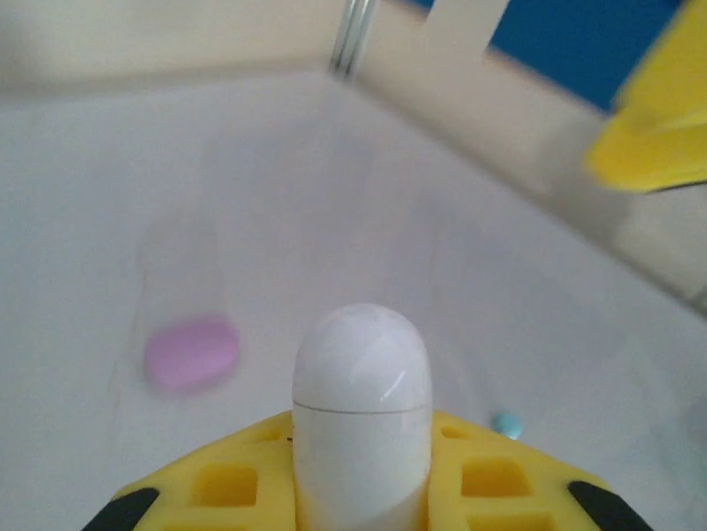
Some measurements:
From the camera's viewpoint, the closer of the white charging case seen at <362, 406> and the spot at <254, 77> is the white charging case seen at <362, 406>.
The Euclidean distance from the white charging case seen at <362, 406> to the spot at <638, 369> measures 19.0 inches.
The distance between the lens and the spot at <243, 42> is 25.7 inches.
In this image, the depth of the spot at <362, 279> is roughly 16.5 inches.
